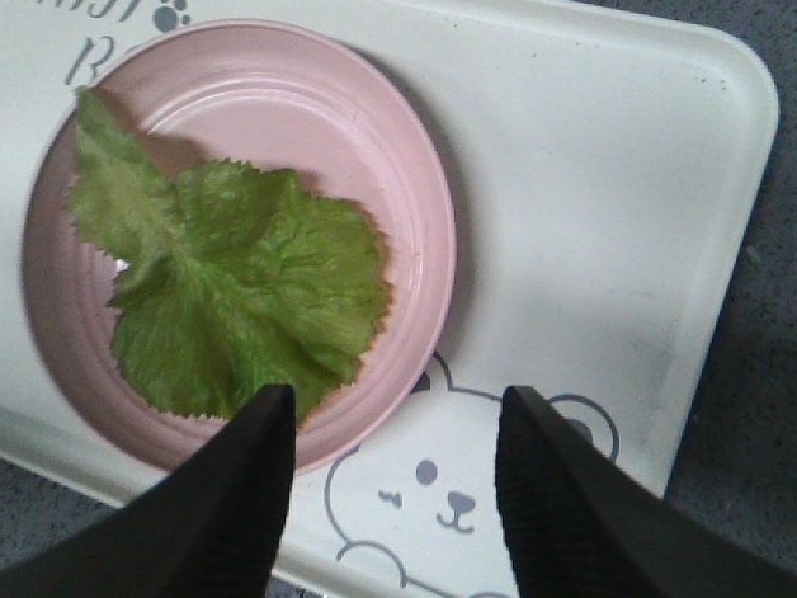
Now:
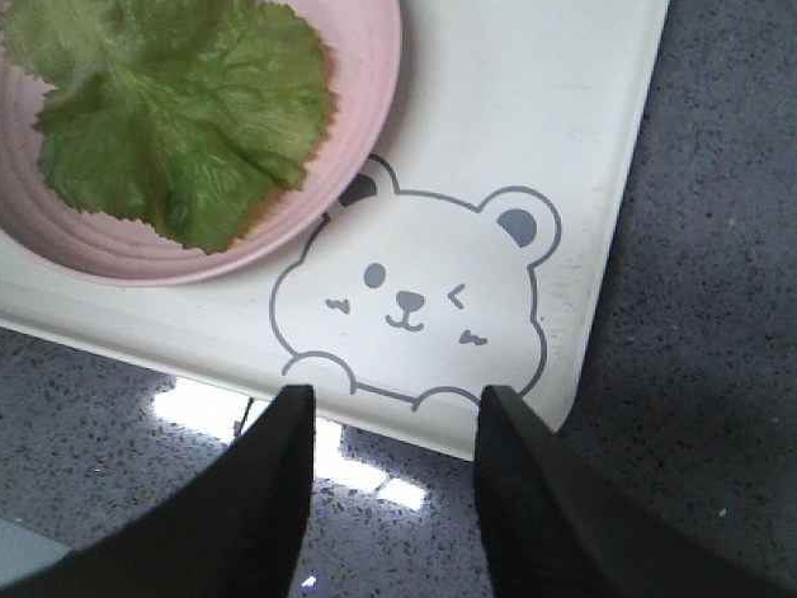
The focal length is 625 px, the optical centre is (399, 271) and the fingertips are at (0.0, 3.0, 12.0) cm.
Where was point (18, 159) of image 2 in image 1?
[92, 328]
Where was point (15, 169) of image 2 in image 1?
[90, 339]
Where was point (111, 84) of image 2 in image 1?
[175, 264]
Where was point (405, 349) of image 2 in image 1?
[456, 550]
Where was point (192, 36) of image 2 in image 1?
[250, 230]
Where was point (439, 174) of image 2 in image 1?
[493, 374]
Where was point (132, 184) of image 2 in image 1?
[197, 379]
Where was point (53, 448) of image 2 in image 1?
out of view
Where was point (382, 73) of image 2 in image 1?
[439, 267]
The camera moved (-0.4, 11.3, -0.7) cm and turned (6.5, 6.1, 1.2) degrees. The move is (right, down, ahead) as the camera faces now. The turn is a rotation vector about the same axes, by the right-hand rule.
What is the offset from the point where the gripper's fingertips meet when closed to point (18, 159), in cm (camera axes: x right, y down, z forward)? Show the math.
Same point in image 1: (92, 328)
Lens distortion: small
Corrected for the turn = (92, 328) rotated by (-6.5, -6.1, -1.2) degrees = (0, 414)
Shift in y = 414 - 159 = 255 px
Pixels from centre = 414 - 271 = 143 px
Depth = (focal length * move down - pixels from centre * move ahead) / shift = (625 * 11.3 - 143 * (-0.7)) / 255 = (7062.5 - (-100.1)) / 255 = 7162.6 / 255 = 28.1 cm
Right of the camera = (x - centre x) * depth / focal length = (18 - 399) * 28.1 / 625 = -17.1 cm
Down from the camera = (y - centre y) * depth / focal length = (159 - 271) * 28.1 / 625 = -5.0 cm
From the fingertips = (right, down, depth) - fingertips = (-17.1, -5.0, 28.1) - (0.0, 3.0, 12.0) = (-17.1, -8.0, 16.1) cm
Would the fingertips close on that exact spot? no
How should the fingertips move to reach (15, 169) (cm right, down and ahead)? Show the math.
Same point in image 1: (90, 339)
Lens distortion: small
Corrected for the turn = (90, 339) rotated by (-6.5, -6.1, -1.2) degrees = (-3, 426)
Shift in y = 426 - 169 = 257 px
Pixels from centre = 426 - 271 = 155 px
Depth = (focal length * move down - pixels from centre * move ahead) / shift = (625 * 11.3 - 155 * (-0.7)) / 257 = (7062.5 - (-108.5)) / 257 = 7171 / 257 = 27.9 cm
Right of the camera ~ -17.0 cm
Down from the camera ~ -4.5 cm
From the fingertips = (right, down, depth) - fingertips = (-17.0, -4.5, 27.9) - (0.0, 3.0, 12.0) = (-17.0, -7.5, 15.9) cm
Would the fingertips close on that exact spot? no
